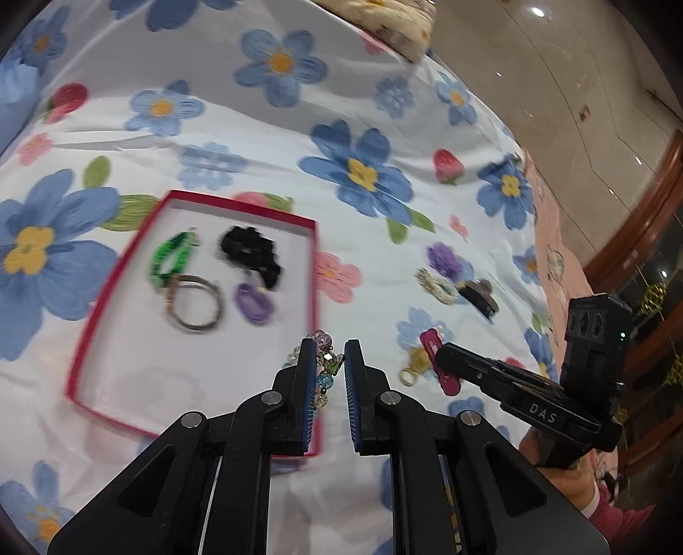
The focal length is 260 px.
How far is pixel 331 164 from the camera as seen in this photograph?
19.68 inches

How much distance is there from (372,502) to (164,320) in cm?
24.8

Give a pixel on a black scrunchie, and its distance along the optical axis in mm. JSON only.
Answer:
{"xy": [251, 252], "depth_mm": 289}

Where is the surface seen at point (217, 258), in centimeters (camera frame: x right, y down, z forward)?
(-13.2, -2.6, 28.9)

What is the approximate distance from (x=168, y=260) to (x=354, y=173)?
0.410m

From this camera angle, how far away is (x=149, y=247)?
0.249 metres

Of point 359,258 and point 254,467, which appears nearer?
point 254,467

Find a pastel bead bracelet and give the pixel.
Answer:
(323, 371)

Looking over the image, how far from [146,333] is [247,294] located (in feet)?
0.366

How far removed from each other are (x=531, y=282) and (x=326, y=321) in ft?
2.219

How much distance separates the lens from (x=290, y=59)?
0.356 m

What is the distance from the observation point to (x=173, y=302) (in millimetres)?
228

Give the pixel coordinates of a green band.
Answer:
(171, 255)

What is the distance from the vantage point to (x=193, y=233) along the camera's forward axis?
283 millimetres

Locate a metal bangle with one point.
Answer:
(194,308)

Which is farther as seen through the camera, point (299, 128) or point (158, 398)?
point (299, 128)

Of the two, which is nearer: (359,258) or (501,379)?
(501,379)

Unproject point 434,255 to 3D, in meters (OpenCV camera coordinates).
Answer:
(0.201, -0.049, 0.473)

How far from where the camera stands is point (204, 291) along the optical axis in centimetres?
25.4

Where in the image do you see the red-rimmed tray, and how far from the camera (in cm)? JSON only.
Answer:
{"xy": [316, 274], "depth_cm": 29.7}

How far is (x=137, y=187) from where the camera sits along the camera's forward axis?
0.280 m

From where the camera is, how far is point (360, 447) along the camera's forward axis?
0.067 m
